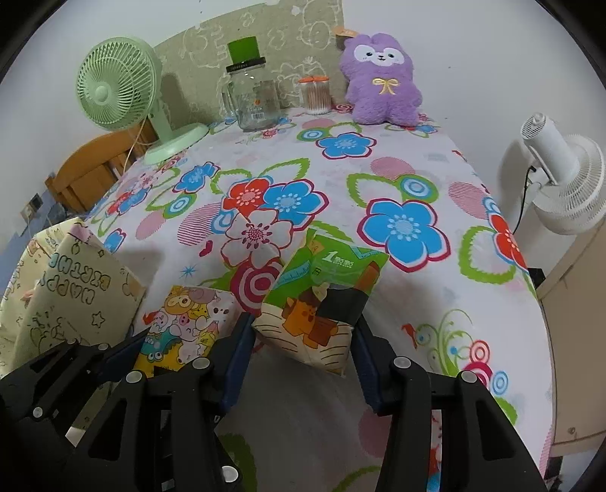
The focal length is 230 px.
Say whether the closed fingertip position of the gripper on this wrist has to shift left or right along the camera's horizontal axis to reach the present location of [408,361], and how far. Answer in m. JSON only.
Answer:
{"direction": "right", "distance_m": 0.039}

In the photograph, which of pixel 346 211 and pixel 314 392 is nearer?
pixel 314 392

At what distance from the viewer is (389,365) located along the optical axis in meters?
0.074

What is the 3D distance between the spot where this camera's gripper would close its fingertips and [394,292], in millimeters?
68

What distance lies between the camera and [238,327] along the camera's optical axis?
4.03 inches

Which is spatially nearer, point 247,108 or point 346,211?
point 346,211

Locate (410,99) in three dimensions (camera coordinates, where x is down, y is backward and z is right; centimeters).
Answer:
(-26.9, -29.3, 18.4)

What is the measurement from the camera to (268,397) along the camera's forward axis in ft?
0.396

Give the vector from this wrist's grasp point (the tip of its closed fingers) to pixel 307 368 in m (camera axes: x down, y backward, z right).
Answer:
(0.029, 0.000, 0.003)

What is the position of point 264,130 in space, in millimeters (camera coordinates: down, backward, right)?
(-239, -381, -68)

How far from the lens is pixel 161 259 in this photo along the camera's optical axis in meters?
0.209

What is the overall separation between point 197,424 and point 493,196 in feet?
2.696

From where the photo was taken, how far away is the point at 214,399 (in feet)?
0.209

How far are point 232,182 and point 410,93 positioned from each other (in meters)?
0.328

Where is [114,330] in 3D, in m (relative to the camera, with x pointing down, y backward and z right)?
(0.058, -0.139, -0.152)

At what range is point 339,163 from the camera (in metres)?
0.262

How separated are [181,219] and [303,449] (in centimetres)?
25.3

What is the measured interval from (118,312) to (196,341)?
0.326ft

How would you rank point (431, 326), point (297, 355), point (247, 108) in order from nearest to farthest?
point (297, 355) < point (431, 326) < point (247, 108)

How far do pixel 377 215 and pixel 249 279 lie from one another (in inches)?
4.84

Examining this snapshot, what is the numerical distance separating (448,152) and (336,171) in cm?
17.9

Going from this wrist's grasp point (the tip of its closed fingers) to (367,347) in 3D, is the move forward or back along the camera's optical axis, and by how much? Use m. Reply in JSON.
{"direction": "back", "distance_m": 0.043}

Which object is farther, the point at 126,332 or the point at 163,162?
the point at 163,162

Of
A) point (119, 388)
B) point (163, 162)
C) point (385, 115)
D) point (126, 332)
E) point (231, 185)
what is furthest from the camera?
point (163, 162)

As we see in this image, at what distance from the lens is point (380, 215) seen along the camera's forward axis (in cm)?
19.8

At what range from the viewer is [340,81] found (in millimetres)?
396

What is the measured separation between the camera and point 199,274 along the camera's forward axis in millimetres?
188
